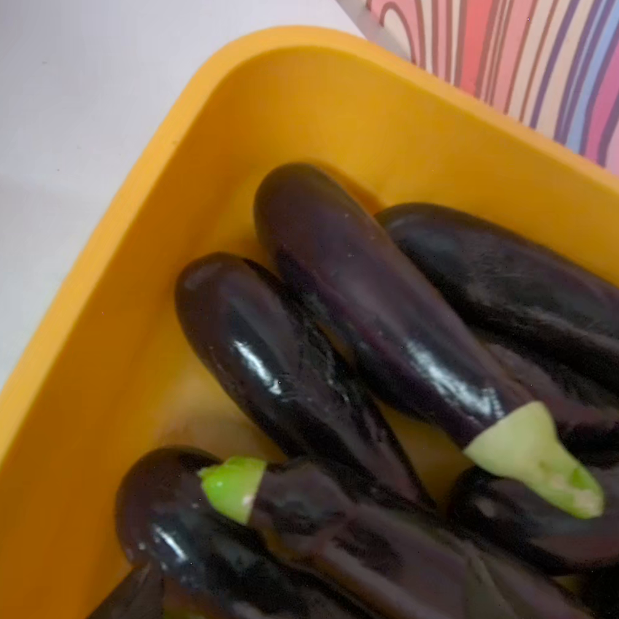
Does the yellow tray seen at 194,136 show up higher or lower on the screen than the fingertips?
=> higher
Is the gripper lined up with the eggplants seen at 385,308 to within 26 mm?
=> no
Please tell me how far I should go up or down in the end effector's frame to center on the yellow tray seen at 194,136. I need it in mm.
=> 85 mm up
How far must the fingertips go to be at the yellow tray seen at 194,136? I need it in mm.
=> 120 mm
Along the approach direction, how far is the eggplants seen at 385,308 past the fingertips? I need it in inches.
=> 2.3 in
